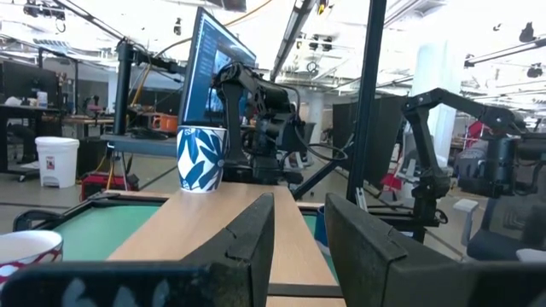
Prompt: Mirror this picture across its horizontal midline: is the patterned mug located at [31, 246] now left or right of centre?
Response: left

Prompt: If the picture were mirrored top-to-bottom, would the patterned mug located at [31, 246] then sit nearer the top edge than the blue-flowered mug located at [200, 140]?
Response: yes

Prompt: From the camera's view, to catch the blue-flowered mug located at [200, 140] before it topples sideways into the patterned mug located at [31, 246], put the support on its left or right side?
Response: left

